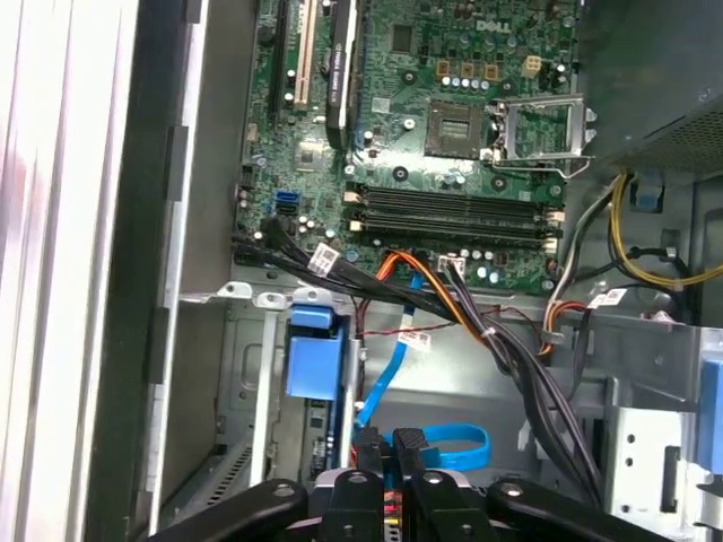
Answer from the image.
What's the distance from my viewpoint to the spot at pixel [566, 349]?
Roughly 30.4 cm

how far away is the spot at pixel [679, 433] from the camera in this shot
Roughly 19.1 cm

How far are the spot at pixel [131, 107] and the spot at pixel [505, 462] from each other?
Roughly 34.4 cm

